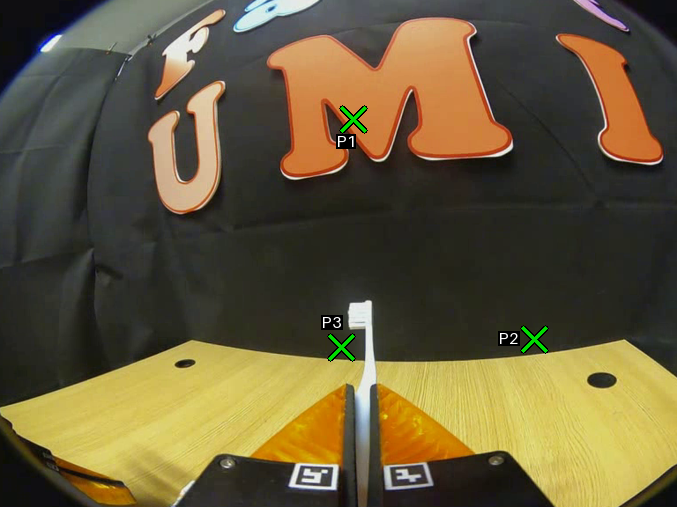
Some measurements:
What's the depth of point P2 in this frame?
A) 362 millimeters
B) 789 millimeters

A

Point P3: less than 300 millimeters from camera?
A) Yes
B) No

B

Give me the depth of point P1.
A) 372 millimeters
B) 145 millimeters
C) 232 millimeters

A

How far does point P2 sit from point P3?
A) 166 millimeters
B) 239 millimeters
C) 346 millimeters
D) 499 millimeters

C

